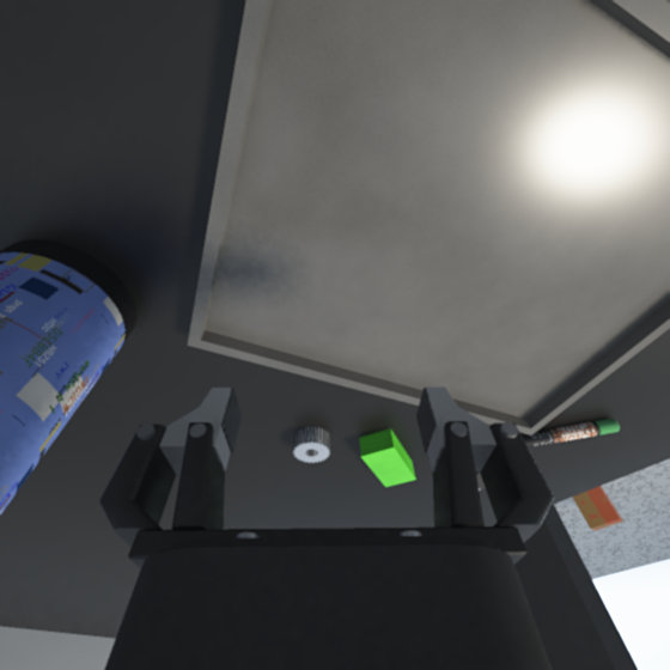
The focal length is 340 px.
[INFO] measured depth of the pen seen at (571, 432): 26.1 centimetres
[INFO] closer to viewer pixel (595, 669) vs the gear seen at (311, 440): the gear seen at (311, 440)
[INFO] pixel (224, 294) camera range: 18.2 centimetres
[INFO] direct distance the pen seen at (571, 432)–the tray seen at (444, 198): 22.1 centimetres
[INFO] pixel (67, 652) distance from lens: 66.7 centimetres
